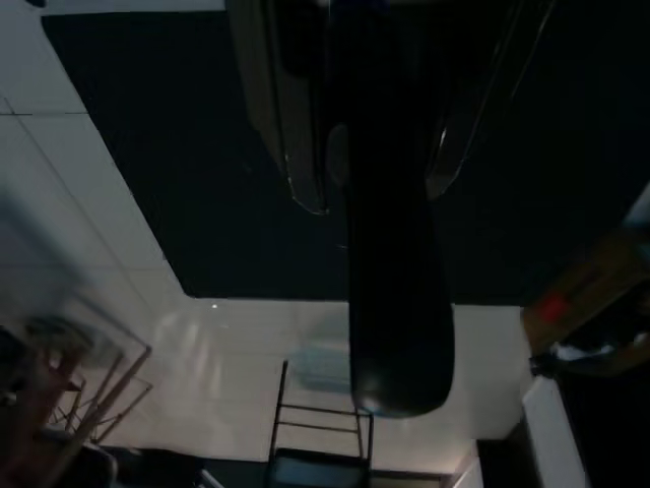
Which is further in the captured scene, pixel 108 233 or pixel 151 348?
pixel 151 348

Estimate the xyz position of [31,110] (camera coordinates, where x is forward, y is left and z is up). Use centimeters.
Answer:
(82.1, 60.0, 28.5)

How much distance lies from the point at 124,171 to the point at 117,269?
1.252ft

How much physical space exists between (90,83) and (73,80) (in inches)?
1.22

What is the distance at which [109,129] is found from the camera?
82.5 cm

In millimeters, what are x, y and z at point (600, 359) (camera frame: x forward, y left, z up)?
(1113, -747, -297)

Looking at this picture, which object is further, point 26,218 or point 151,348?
point 151,348

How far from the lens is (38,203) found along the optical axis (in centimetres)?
100.1

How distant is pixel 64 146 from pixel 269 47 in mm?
1003

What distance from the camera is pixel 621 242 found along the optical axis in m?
0.920

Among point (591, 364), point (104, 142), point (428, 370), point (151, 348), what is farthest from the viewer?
point (151, 348)

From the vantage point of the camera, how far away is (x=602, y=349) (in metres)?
0.988

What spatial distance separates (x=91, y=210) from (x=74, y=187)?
0.070 metres

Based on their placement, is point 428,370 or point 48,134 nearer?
point 428,370

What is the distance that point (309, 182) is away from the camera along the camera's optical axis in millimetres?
83

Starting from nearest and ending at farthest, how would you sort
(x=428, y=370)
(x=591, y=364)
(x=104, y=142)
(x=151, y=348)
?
(x=428, y=370), (x=104, y=142), (x=591, y=364), (x=151, y=348)

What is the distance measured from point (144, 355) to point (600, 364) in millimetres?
1474

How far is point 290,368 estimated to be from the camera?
5.112ft

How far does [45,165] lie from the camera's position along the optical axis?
92.0 centimetres

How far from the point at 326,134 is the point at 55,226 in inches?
47.48

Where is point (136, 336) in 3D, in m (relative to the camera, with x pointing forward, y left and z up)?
(1.440, 0.678, -0.302)

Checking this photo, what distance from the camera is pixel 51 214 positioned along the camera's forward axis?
1.019 meters

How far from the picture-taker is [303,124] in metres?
0.068
